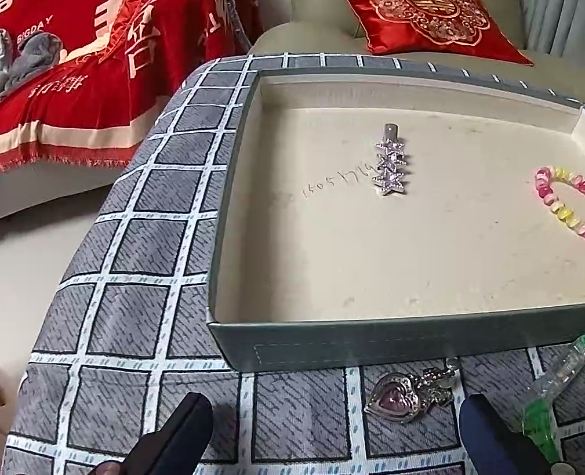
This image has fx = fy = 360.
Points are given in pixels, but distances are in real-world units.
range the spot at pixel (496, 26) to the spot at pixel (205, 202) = 965 mm
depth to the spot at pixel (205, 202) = 200 mm
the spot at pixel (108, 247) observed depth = 174 mm
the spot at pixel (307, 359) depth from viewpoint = 116 mm
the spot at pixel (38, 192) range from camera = 899 mm
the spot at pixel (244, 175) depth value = 177 mm
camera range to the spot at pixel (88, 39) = 1037 mm
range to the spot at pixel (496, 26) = 731 mm
